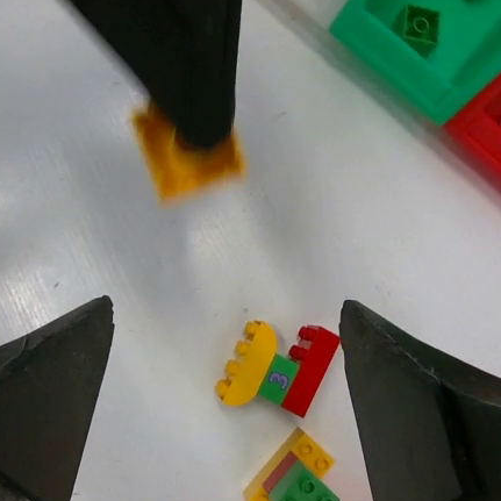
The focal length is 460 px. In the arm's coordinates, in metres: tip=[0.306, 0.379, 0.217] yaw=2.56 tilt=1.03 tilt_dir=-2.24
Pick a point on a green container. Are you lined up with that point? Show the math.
Green container: pixel (488, 18)
Going straight down, the gripper lands at: (199, 316)
Gap right in the picture ≈ 0.259 m
Gap up in the picture ≈ 0.270 m
Picture right, in the arm's axes = (cos(yaw), sin(yaw)) = (cos(2.56), sin(2.56)) = (-0.836, 0.549)
Picture up, in the arm's axes = (-sin(yaw), cos(yaw)) = (-0.549, -0.836)
Move = gap right × picture right + gap up × picture up = 0.259 × (-0.836, 0.549) + 0.270 × (-0.549, -0.836) = (-0.365, -0.084) m
Target = tip + move = (0.306, 0.379) + (-0.365, -0.084) = (-0.059, 0.295) m
Length of the move = √((-0.365)² + (-0.084)²) = 0.375 m
Lined up (within 0.02 m)? 0.375 ≥ 0.02, so no
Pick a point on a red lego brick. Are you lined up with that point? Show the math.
Red lego brick: pixel (317, 343)
Going straight down, the gripper lands at: (199, 316)
Gap right in the picture ≈ 0.083 m
Gap up in the picture ≈ -0.019 m
Picture right, in the arm's axes = (cos(yaw), sin(yaw)) = (cos(2.56), sin(2.56)) = (-0.836, 0.549)
Picture up, in the arm's axes = (-sin(yaw), cos(yaw)) = (-0.549, -0.836)
Move = gap right × picture right + gap up × picture up = 0.083 × (-0.836, 0.549) + (-0.019) × (-0.549, -0.836) = (-0.059, 0.061) m
Target = tip + move = (0.306, 0.379) + (-0.059, 0.061) = (0.247, 0.440) m
Length of the move = √((-0.059)² + 0.061²) = 0.085 m
Lined up (within 0.02 m)? 0.085 ≥ 0.02, so no
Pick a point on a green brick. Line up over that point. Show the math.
Green brick: pixel (281, 372)
Going straight down, the gripper lands at: (199, 316)
Gap right in the picture ≈ 0.057 m
Gap up in the picture ≈ -0.039 m
Picture right, in the arm's axes = (cos(yaw), sin(yaw)) = (cos(2.56), sin(2.56)) = (-0.836, 0.549)
Picture up, in the arm's axes = (-sin(yaw), cos(yaw)) = (-0.549, -0.836)
Move = gap right × picture right + gap up × picture up = 0.057 × (-0.836, 0.549) + (-0.039) × (-0.549, -0.836) = (-0.026, 0.064) m
Target = tip + move = (0.306, 0.379) + (-0.026, 0.064) = (0.280, 0.443) m
Length of the move = √((-0.026)² + 0.064²) = 0.069 m
Lined up before moving (within 0.02 m)? 0.069 ≥ 0.02, so no
